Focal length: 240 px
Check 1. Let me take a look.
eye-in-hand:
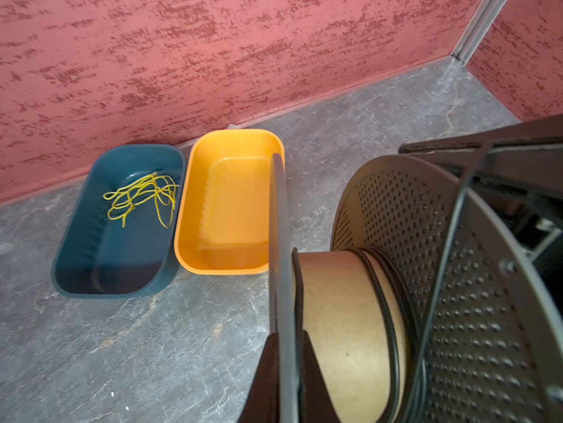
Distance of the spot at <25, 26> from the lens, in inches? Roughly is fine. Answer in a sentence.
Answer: The depth is 12 in.
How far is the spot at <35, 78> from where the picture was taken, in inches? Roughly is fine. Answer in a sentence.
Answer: I'd estimate 14 in.
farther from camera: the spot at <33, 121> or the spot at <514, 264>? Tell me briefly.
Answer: the spot at <33, 121>
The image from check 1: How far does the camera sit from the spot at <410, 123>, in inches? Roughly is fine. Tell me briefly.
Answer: Estimated at 20 in.
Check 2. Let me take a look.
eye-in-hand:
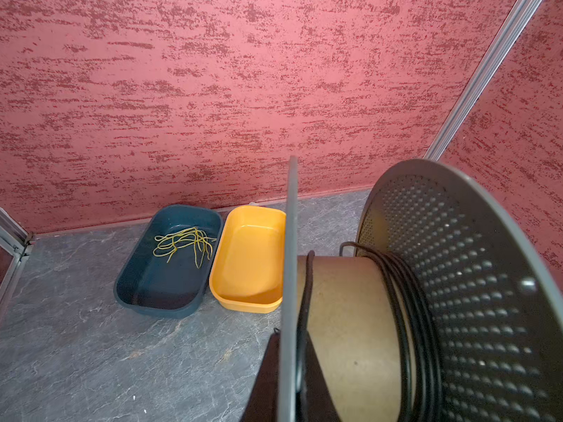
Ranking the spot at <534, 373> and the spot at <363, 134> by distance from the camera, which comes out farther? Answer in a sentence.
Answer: It's the spot at <363, 134>.
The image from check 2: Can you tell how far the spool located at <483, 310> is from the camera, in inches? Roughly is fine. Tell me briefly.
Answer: Depth: 3 in.
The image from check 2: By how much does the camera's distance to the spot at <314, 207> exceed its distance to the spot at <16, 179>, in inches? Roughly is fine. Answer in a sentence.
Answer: My estimate is 9 in.
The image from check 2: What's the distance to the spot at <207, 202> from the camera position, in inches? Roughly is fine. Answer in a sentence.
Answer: It's roughly 27 in from the lens.
